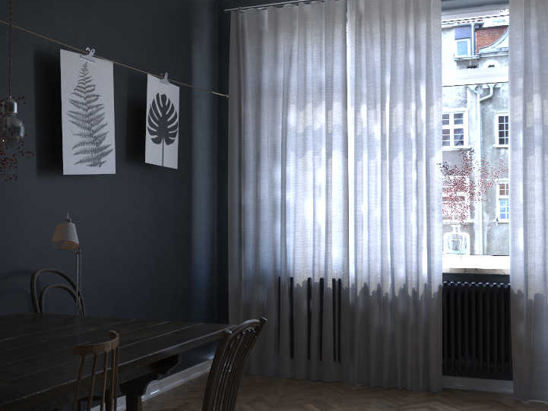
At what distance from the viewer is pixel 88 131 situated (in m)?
3.75

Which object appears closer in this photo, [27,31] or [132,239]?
[27,31]

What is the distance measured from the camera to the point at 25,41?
3427 millimetres

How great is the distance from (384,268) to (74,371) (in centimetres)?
304

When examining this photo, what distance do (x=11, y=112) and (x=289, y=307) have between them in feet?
9.74

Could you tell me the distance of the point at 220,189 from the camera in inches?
212

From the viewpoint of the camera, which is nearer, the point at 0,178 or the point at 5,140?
the point at 5,140

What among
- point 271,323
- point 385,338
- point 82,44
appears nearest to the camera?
point 82,44

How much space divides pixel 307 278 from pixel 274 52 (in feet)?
5.58

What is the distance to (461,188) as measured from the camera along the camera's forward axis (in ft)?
14.9

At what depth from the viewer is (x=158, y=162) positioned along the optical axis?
439cm

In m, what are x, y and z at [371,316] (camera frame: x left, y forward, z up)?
(-0.68, 4.69, -0.77)

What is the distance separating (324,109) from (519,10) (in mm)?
1467

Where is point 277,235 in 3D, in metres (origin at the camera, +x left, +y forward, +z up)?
(-0.03, 5.04, -0.22)

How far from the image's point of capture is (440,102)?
15.1 ft

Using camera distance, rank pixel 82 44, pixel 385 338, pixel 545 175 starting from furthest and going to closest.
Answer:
pixel 385 338 > pixel 545 175 > pixel 82 44

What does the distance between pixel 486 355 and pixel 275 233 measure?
1.71m

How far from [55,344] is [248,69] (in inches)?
128

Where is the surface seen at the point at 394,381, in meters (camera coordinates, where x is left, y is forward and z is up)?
(-0.83, 4.67, -1.22)

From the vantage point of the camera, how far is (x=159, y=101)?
14.5ft

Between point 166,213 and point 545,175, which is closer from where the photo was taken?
point 545,175

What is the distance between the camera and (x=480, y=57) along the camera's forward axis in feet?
16.0

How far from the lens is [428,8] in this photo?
458 cm
